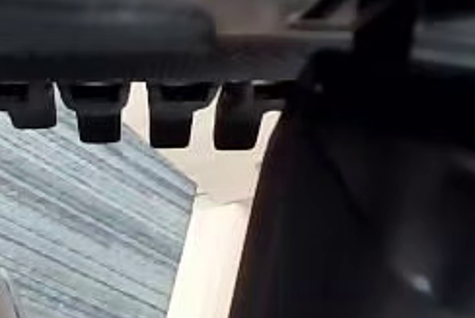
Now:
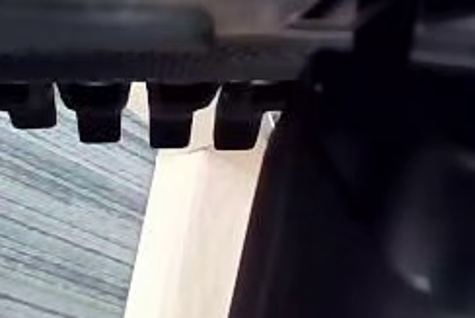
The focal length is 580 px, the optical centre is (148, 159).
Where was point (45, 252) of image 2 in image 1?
[85, 294]
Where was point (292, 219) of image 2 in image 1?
on the gripper
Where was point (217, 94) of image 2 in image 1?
on the gripper
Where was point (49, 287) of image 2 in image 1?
out of view
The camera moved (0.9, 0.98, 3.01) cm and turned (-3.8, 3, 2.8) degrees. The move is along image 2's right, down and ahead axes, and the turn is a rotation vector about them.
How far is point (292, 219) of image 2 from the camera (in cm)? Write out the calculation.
In image 1: it moves with the camera, so can't triangulate
Estimated depth ~ 5.5 cm
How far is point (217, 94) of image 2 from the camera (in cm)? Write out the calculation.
In image 1: it moves with the camera, so can't triangulate
Estimated depth ~ 11.3 cm
